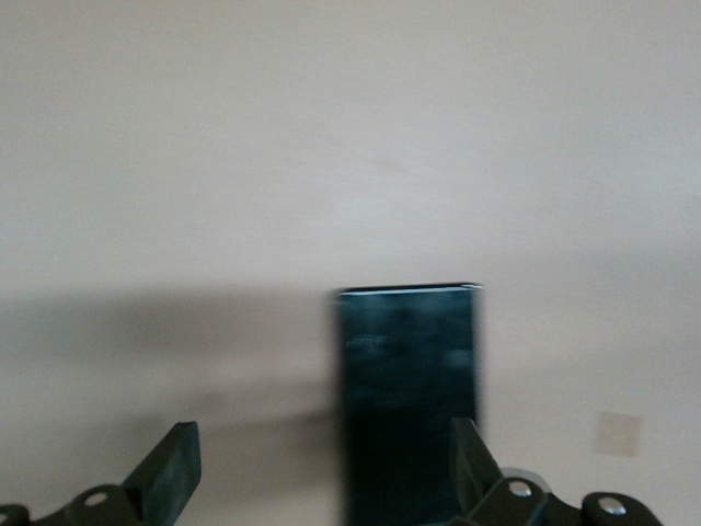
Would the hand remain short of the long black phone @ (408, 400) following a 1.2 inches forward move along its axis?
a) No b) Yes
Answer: b) Yes
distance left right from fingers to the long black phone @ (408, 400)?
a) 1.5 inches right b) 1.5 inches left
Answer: a) 1.5 inches right
